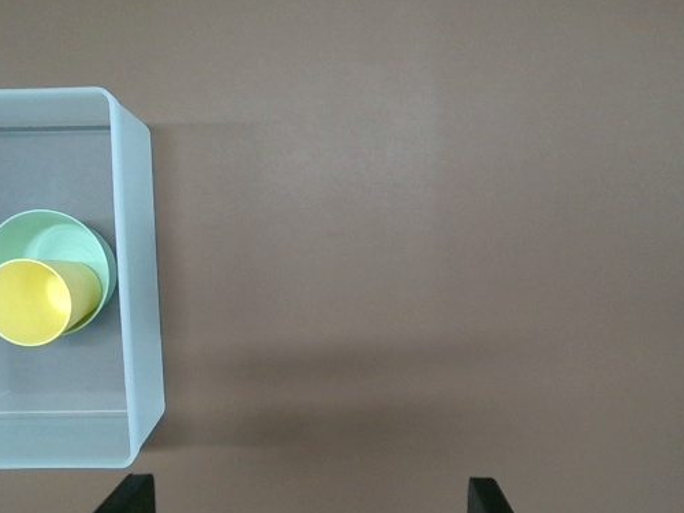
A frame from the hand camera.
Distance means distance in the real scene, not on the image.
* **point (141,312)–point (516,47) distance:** 44.6 cm
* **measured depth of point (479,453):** 55.3 cm
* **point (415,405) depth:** 55.1 cm
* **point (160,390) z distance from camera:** 54.7 cm
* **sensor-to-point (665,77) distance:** 53.2 cm
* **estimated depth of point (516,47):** 53.2 cm
